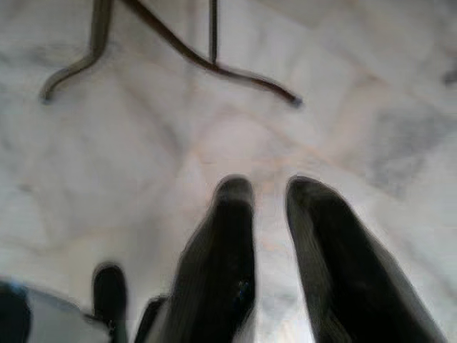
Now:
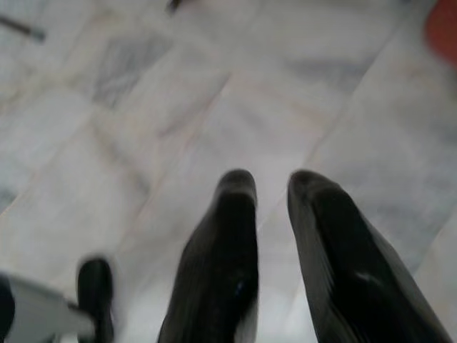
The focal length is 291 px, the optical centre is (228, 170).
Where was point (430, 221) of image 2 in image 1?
out of view
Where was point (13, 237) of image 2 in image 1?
out of view
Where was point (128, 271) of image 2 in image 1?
out of view
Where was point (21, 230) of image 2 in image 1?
out of view
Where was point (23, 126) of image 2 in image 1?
out of view
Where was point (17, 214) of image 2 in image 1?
out of view
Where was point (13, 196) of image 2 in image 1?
out of view
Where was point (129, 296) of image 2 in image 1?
out of view
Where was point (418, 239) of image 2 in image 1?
out of view
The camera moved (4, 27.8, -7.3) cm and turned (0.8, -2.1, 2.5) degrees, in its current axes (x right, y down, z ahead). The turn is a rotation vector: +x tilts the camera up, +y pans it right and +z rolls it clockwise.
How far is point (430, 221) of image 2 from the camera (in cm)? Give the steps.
Match in image 1: out of view, so can't triangulate
Estimated depth ≈ 64.4 cm
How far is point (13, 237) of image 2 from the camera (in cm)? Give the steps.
Match in image 1: out of view, so can't triangulate
Estimated depth ≈ 68.0 cm
